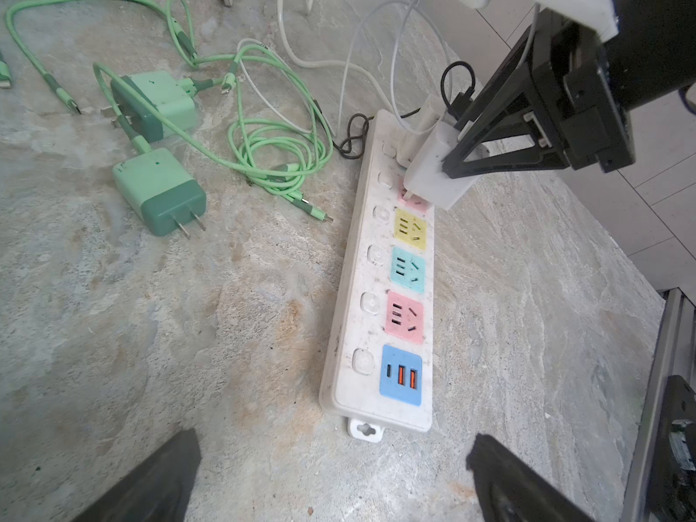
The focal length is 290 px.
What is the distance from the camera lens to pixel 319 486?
0.183 meters

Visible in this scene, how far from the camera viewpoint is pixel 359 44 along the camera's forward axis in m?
0.449

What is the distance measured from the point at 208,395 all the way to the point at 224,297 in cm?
6.3

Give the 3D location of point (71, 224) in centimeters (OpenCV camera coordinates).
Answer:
(-18.5, -2.3, 18.8)

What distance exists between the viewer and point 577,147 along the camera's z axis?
173 millimetres

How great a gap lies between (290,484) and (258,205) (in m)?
0.199

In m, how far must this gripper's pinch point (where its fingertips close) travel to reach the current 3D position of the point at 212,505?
0.123

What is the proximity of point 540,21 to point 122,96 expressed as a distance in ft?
0.943

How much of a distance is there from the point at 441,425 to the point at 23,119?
0.384 metres

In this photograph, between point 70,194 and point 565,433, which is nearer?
point 70,194

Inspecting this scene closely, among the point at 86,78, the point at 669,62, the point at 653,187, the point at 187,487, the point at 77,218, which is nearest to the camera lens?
the point at 187,487

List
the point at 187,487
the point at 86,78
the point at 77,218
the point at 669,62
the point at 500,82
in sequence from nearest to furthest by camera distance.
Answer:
1. the point at 187,487
2. the point at 669,62
3. the point at 77,218
4. the point at 500,82
5. the point at 86,78

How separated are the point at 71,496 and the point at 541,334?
416mm

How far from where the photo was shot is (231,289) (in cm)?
21.4

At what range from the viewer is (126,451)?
15.1 centimetres

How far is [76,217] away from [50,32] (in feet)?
0.569

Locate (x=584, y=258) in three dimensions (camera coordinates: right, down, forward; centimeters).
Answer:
(35.3, -0.2, 45.5)

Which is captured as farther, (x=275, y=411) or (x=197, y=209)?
(x=197, y=209)

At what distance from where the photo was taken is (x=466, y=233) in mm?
362

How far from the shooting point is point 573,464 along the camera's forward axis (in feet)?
0.920

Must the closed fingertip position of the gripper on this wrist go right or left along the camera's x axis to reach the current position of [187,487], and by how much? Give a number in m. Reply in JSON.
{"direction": "left", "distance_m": 0.042}

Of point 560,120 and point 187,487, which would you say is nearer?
point 187,487

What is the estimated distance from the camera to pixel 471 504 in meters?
0.220

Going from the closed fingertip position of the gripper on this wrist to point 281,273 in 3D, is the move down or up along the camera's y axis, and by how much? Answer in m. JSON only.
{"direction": "up", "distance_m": 0.045}

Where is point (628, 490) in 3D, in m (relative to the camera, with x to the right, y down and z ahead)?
(0.282, 0.215, 0.295)

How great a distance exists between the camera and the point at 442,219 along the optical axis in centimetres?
35.4

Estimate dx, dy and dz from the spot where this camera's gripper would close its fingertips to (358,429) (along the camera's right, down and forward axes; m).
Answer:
(0.012, 0.058, 0.115)
